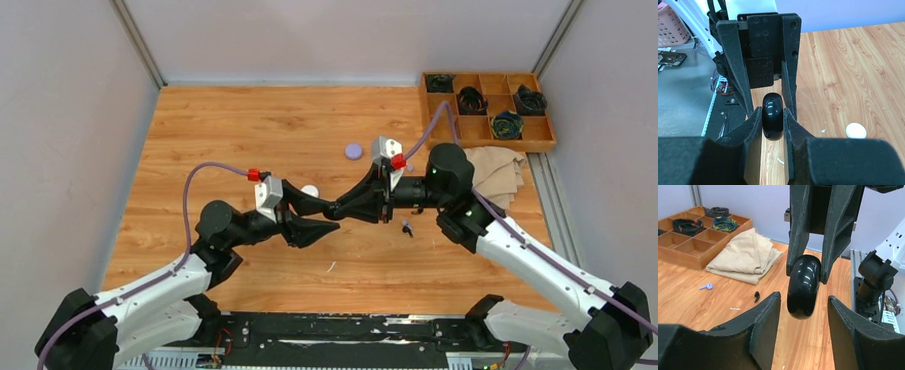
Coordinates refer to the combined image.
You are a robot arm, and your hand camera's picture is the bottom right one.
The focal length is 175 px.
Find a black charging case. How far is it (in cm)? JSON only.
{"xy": [803, 284], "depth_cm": 11.2}
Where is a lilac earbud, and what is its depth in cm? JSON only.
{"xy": [706, 286], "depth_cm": 46.9}
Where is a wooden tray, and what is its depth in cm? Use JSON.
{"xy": [684, 259], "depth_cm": 50.7}
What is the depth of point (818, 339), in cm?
40.2
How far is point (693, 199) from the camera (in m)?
0.773
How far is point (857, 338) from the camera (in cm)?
6.3
